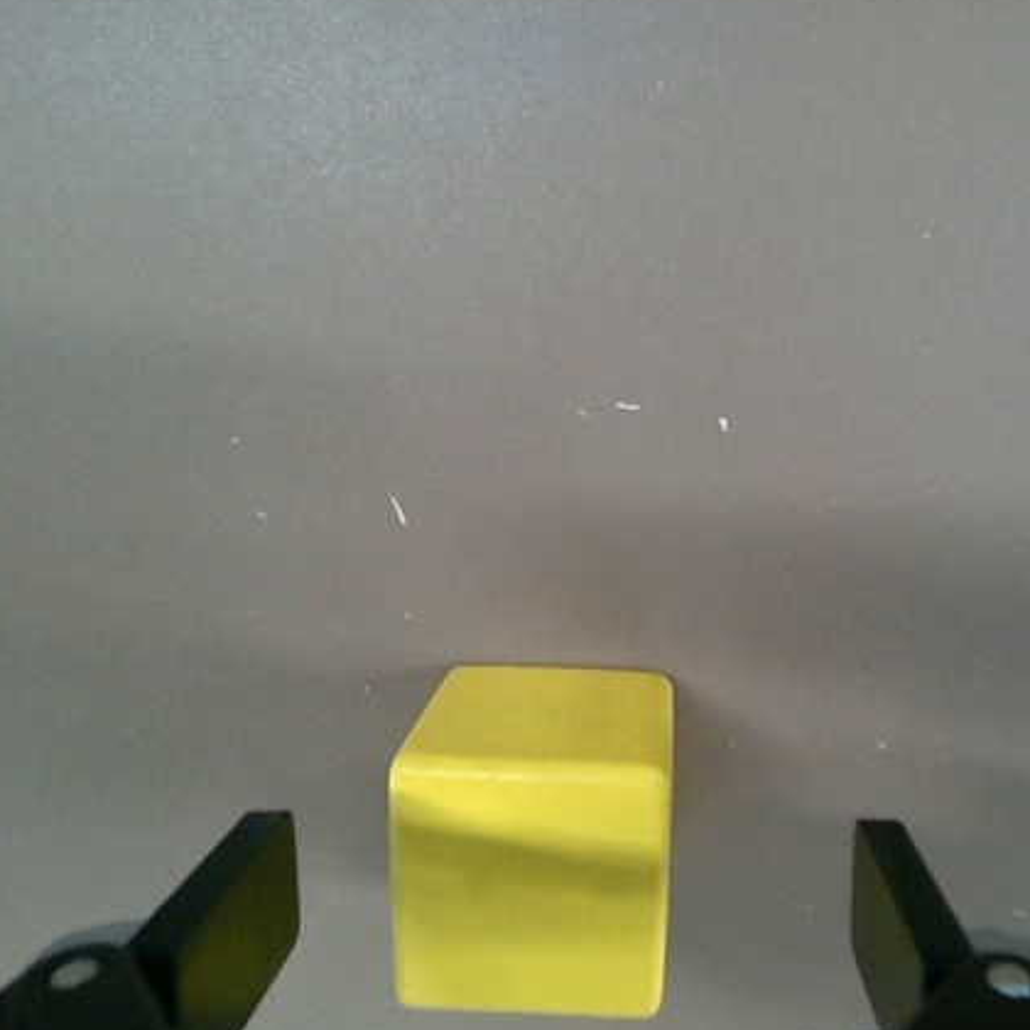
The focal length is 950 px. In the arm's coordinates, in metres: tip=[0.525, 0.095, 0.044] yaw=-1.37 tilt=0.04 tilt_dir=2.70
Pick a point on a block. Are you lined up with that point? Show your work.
Block: pixel (533, 773)
Where the gripper would land: (585, 831)
Gap right in the image: about -0.009 m
Gap up in the image: about 0.010 m
Image right, in the arm's axes = (cos(yaw), sin(yaw)) = (cos(-1.37), sin(-1.37)) = (0.199, -0.980)
Image up, in the arm's axes = (-sin(yaw), cos(yaw)) = (0.980, 0.199)
Move = gap right * image right + gap up * image up = -0.009 * (0.199, -0.980) + 0.010 * (0.980, 0.199) = (0.008, 0.011) m
Goal = tip + move = (0.525, 0.095) + (0.008, 0.011) = (0.533, 0.106) m
Length of the move = sqrt(0.008^2 + 0.011^2) = 0.014 m
Lined up (within 0.02 m)? 0.014 < 0.02, so yes
